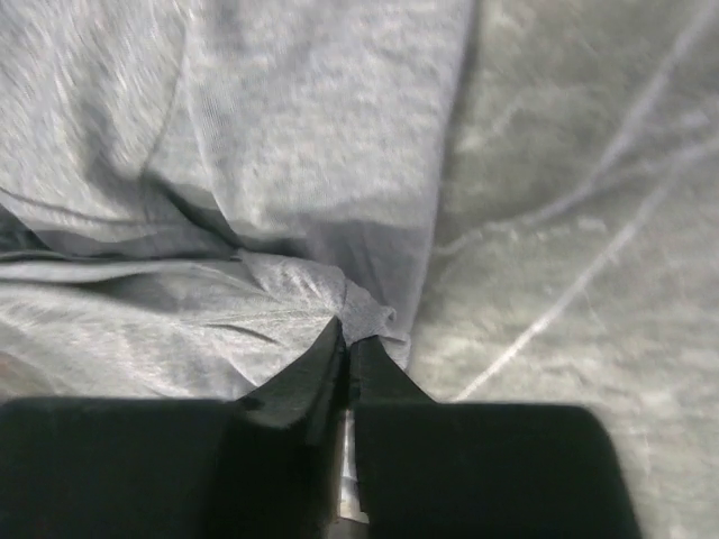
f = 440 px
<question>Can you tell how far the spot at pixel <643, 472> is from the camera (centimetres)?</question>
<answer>approx. 24cm</answer>
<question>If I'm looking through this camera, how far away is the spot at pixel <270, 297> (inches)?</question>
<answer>approx. 7in</answer>
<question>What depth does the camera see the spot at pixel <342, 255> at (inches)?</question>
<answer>approx. 6in</answer>
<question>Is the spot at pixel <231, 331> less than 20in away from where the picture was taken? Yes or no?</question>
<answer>yes</answer>
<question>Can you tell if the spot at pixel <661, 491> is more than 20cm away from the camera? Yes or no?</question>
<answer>yes</answer>
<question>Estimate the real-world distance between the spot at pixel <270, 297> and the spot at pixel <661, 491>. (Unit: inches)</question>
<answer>approx. 10in</answer>
